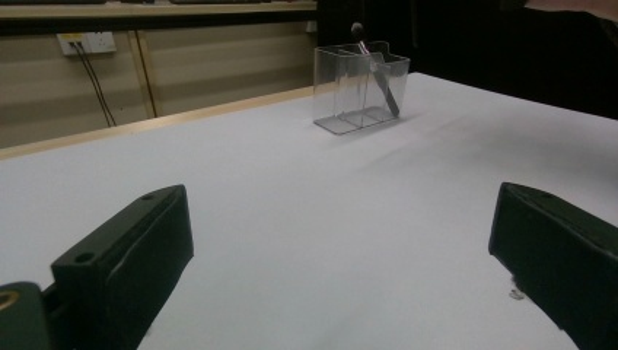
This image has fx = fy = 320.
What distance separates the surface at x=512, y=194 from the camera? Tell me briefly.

Looks like 8.5 centimeters.

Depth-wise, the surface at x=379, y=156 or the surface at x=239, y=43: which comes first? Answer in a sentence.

The surface at x=379, y=156 is nearer the lens.

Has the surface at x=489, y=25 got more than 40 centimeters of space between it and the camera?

Yes.

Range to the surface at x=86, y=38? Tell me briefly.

About 117.1 centimeters.

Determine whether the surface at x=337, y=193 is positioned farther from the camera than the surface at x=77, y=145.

No.

